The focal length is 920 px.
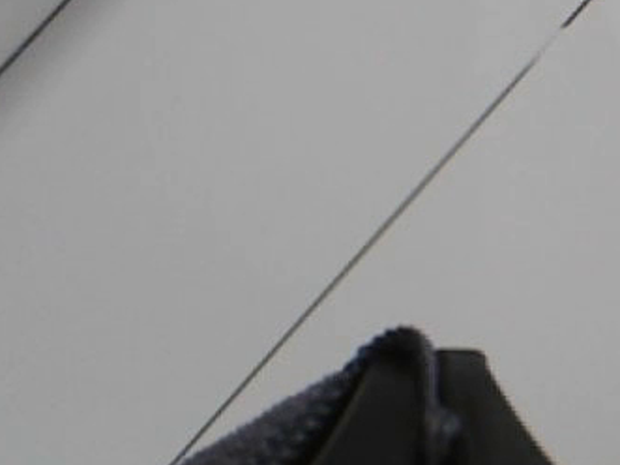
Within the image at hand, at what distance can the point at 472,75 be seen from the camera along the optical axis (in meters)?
0.968

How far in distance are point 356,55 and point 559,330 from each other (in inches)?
14.94

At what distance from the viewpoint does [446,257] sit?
99.6 cm

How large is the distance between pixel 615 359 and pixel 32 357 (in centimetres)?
62.4

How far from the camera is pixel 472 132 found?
981 millimetres

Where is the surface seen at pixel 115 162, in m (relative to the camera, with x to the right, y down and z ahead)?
(-0.195, -0.072, 0.963)

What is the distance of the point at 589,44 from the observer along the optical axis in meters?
0.969

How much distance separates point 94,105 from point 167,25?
0.108 metres

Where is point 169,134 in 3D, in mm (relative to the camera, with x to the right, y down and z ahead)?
(-142, -101, 961)

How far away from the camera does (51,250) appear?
0.975 metres

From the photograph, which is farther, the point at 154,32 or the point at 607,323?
the point at 607,323

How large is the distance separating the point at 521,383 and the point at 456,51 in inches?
14.76

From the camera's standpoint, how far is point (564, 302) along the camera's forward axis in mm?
1015

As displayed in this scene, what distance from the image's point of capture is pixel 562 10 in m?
0.964

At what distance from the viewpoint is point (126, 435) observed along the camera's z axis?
100.9 cm

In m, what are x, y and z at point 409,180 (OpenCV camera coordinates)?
(0.106, -0.055, 0.985)

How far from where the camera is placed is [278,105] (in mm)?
961

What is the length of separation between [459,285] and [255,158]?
26.0 cm

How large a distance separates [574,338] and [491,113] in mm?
271
